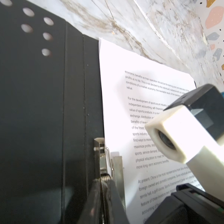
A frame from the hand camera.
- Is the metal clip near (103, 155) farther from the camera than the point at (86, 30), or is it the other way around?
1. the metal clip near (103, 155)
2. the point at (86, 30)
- 2.
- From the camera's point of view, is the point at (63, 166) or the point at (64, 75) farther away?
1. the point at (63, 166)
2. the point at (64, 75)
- 2.
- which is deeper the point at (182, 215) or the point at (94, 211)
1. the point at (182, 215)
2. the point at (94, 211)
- 1.
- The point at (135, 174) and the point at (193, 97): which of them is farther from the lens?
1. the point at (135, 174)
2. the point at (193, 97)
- 1.
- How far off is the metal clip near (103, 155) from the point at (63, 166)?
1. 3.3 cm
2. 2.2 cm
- 1.
